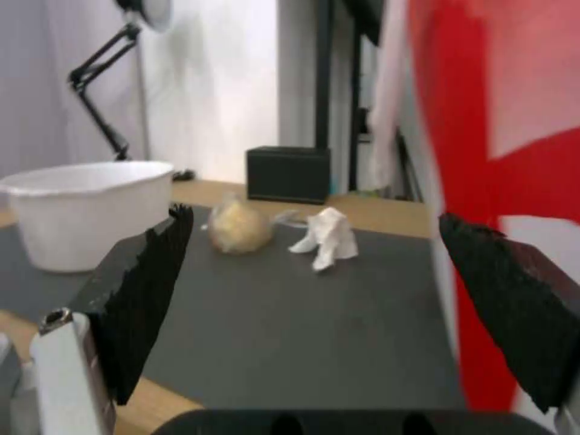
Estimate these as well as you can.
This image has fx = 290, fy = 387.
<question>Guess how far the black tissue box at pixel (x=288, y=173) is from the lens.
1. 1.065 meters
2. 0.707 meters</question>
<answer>2.</answer>
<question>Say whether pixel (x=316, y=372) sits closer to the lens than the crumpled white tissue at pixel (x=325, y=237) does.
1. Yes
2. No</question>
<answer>1.</answer>
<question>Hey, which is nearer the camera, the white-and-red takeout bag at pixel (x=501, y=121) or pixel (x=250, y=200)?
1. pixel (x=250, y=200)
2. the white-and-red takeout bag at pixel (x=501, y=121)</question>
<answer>2.</answer>
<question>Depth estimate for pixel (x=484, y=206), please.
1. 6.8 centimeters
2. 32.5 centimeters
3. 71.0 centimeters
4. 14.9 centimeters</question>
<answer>4.</answer>
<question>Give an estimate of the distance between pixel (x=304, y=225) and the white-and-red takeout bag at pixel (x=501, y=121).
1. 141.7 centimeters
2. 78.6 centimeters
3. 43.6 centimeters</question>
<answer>3.</answer>
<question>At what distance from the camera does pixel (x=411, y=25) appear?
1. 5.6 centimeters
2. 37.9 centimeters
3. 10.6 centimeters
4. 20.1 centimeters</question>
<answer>4.</answer>
